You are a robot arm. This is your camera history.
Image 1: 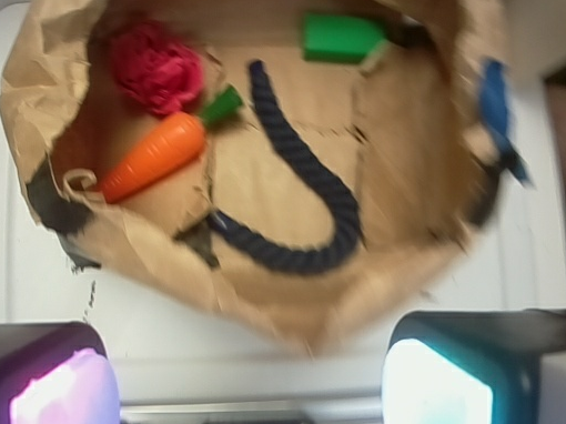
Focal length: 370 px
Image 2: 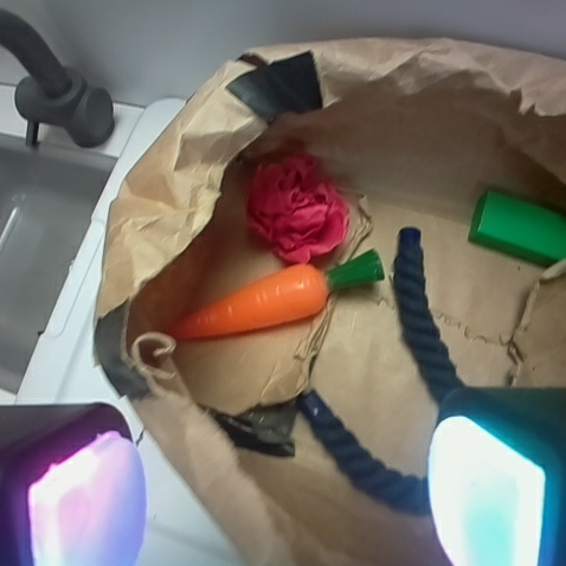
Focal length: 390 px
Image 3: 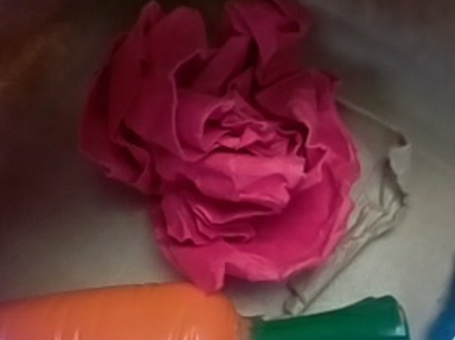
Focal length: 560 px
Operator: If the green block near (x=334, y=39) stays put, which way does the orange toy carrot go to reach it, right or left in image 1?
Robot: Right
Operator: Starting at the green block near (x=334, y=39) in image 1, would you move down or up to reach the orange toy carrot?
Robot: Down
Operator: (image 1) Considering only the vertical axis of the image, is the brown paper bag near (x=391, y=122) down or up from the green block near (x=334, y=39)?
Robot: Down
